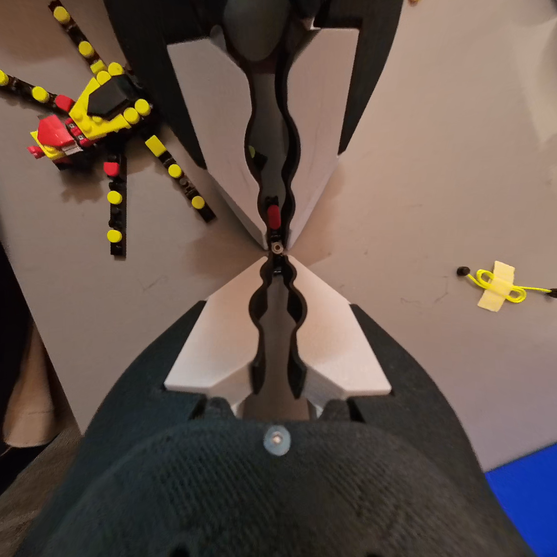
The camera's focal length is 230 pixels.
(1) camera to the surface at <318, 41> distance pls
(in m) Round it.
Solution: 0.08 metres.
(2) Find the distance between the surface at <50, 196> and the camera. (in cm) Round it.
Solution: It's roughly 15 centimetres from the lens.
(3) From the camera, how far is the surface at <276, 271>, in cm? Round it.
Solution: The surface at <276, 271> sits about 16 centimetres away.
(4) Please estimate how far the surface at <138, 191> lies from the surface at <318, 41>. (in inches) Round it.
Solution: Close to 5 inches.
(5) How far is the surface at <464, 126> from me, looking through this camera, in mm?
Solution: Its depth is about 162 millimetres.
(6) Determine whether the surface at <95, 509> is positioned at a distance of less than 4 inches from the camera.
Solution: Yes
